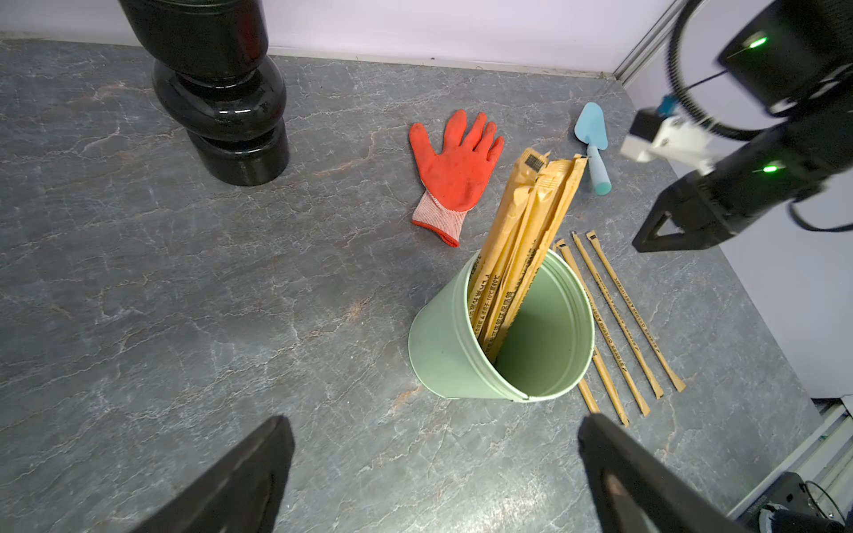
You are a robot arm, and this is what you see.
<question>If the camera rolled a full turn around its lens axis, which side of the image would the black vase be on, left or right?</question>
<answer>left</answer>
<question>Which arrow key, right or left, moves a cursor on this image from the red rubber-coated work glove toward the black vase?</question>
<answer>left</answer>
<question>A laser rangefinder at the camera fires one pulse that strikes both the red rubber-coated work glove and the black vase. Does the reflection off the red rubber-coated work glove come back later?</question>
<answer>yes</answer>
